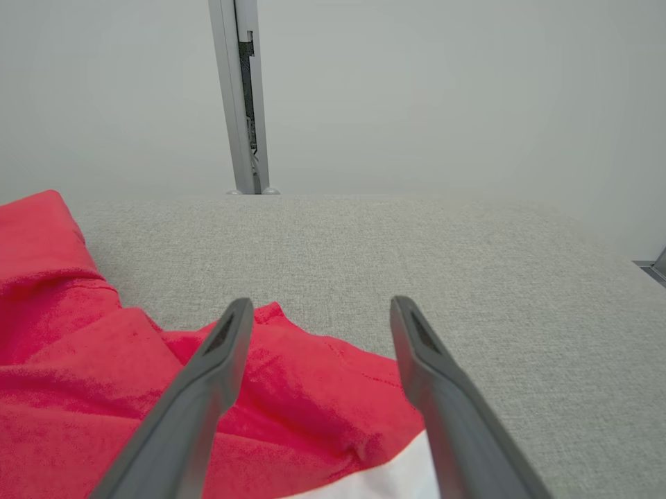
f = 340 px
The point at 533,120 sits 0.679 metres from the camera.
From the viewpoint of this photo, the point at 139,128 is 0.621 metres away.
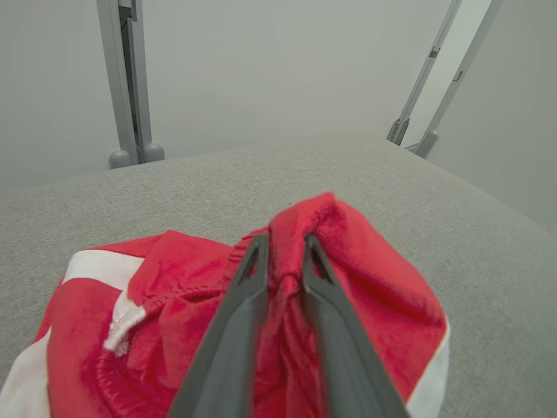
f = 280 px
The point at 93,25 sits 0.476 metres from the camera.
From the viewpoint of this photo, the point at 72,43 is 0.471 metres away.
